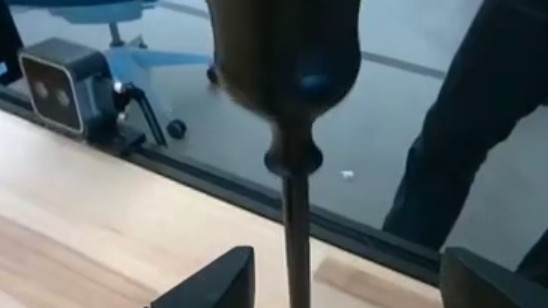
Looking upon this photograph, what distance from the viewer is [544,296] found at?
0.075m

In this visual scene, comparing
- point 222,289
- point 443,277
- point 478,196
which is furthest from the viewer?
point 478,196

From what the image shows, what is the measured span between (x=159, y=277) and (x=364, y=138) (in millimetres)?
1510

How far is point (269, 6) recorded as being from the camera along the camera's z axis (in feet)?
0.222

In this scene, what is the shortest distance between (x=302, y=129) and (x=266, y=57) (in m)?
0.016

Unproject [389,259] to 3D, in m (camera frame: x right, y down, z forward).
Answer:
(0.056, 0.050, 0.228)

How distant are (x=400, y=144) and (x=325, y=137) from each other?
0.854 feet

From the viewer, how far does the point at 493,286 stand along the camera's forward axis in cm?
8.0

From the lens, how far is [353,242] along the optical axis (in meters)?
0.237

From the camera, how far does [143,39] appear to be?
2248 millimetres

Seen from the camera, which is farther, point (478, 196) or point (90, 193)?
point (478, 196)

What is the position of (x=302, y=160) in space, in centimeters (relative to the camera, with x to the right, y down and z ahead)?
(0.5, 0.1, 8.8)

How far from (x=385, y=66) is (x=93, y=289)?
1.981 metres

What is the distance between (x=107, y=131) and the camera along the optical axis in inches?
11.82

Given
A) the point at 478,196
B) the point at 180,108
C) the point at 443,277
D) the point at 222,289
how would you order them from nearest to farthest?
the point at 222,289
the point at 443,277
the point at 478,196
the point at 180,108

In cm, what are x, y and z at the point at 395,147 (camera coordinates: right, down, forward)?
(41.7, -2.0, 164.2)

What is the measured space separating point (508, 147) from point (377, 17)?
1099 millimetres

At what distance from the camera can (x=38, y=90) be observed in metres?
0.298

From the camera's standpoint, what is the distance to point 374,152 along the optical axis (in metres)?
1.623

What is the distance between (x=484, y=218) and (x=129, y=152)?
128.7 centimetres

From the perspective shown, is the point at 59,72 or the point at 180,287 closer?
the point at 180,287

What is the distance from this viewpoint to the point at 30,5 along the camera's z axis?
146.1 cm

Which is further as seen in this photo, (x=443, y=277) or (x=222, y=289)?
(x=443, y=277)
